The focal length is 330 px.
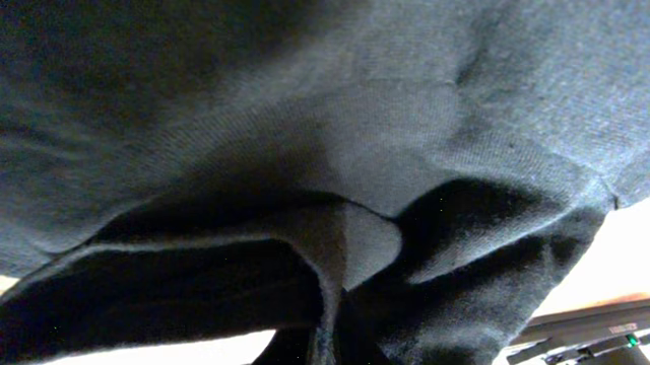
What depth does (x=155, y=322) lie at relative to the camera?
82 millimetres

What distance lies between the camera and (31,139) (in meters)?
0.055

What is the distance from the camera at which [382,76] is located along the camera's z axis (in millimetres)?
62

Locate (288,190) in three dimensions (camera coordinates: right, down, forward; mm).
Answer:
(-9, 2, 81)

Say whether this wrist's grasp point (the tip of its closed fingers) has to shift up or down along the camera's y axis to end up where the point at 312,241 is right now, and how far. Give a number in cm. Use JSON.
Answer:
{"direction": "up", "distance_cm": 1.9}

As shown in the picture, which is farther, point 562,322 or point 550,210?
point 562,322

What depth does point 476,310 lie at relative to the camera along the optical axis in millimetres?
117

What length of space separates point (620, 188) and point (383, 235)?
74 millimetres

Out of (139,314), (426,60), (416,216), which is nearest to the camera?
(426,60)

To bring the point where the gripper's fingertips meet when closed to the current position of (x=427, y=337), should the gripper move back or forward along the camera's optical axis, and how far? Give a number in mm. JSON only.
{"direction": "forward", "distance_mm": 22}

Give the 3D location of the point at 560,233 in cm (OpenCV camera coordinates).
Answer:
(8.1, 1.7, 11.3)

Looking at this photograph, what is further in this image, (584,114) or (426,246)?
(426,246)

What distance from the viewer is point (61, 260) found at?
73 mm

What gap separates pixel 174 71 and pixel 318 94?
0.081 ft

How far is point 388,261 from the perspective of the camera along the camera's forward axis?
0.368 feet

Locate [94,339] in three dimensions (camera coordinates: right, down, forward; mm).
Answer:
(-55, 37, 78)

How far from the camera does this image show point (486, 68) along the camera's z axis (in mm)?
62

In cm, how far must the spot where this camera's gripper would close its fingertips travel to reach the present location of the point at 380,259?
2.5

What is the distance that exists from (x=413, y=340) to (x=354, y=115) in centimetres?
8.9

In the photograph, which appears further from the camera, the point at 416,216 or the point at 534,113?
the point at 416,216

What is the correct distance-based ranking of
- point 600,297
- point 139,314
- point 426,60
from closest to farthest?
point 426,60, point 139,314, point 600,297

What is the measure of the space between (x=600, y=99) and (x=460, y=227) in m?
0.045

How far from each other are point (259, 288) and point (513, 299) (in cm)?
9.0

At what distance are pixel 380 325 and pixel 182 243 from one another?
79 millimetres

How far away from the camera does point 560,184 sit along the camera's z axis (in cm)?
8.5

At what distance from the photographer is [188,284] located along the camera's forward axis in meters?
0.086

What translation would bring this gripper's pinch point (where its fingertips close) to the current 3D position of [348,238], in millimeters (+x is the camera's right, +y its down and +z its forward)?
(8, -18, 1)
